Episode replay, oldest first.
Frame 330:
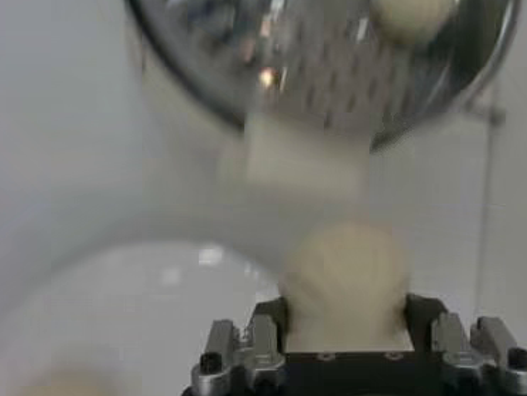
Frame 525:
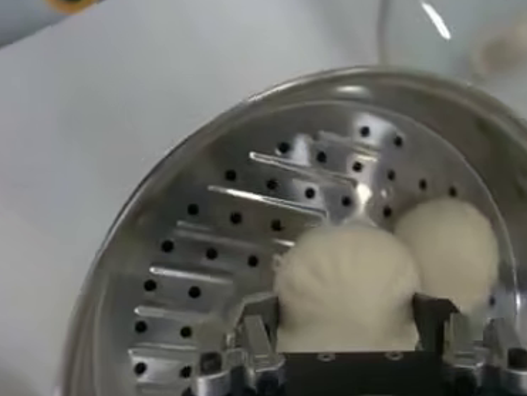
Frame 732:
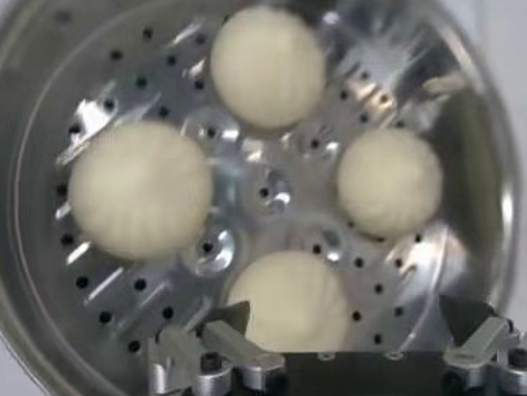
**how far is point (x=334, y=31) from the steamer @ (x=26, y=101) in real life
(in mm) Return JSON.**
{"result_mm": 202}

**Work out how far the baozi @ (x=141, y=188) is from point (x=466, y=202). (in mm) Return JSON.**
{"result_mm": 212}

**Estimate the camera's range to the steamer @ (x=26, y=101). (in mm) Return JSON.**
{"result_mm": 265}

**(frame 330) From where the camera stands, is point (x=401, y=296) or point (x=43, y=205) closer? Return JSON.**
{"result": "point (x=401, y=296)"}

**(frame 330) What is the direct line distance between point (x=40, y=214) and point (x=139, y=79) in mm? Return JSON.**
{"result_mm": 151}

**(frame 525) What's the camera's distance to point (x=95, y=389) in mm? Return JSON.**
{"result_mm": 244}

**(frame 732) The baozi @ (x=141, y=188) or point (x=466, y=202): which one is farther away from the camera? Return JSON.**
{"result": "point (x=466, y=202)"}

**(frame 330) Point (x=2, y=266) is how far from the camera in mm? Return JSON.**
{"result_mm": 423}

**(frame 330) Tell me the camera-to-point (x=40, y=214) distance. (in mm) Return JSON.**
{"result_mm": 433}

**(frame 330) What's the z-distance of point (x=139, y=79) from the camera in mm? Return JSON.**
{"result_mm": 465}

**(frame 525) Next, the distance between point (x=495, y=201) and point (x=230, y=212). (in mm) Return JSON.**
{"result_mm": 178}

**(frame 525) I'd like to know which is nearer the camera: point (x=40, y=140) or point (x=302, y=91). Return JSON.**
{"result": "point (x=302, y=91)"}

